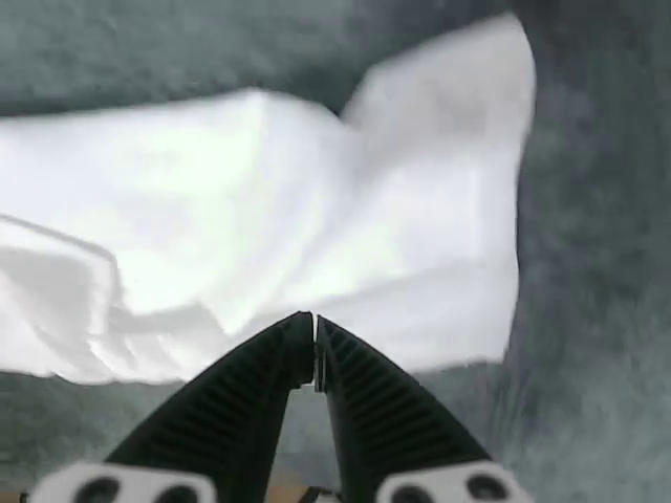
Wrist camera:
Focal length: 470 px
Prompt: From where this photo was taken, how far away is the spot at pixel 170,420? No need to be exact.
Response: 89 millimetres.

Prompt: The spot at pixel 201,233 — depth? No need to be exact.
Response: 203 millimetres.

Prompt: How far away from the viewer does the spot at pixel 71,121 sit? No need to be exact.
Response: 182 millimetres.

